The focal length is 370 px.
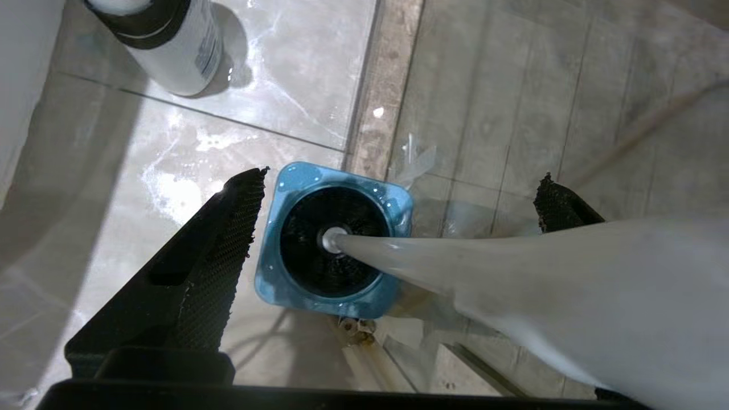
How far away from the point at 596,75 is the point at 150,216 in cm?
62.2

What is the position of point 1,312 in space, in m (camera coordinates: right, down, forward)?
(-0.363, 0.108, 0.361)

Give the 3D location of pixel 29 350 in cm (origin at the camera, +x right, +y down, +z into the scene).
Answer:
(-33.7, 14.6, 36.2)

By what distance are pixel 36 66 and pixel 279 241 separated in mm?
354

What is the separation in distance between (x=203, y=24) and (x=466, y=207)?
0.352 meters

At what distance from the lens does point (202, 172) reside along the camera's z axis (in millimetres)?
422

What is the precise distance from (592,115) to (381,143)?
0.331m

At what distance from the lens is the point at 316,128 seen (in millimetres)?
455

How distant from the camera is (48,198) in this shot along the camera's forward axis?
38.2cm

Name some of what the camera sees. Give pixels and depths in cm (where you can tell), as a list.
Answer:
- toilet brush (512, 273)
- cleaner (177, 52): 31.8 cm
- blue holder (285, 182): 25.4 cm

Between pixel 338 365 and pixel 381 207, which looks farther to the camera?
pixel 338 365

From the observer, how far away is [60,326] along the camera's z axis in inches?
14.63

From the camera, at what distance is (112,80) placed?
1.313ft

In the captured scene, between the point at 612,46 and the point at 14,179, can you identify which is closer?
the point at 14,179

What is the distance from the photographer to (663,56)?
0.562 metres

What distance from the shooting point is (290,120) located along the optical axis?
44.9 centimetres

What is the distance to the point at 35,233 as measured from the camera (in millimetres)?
376
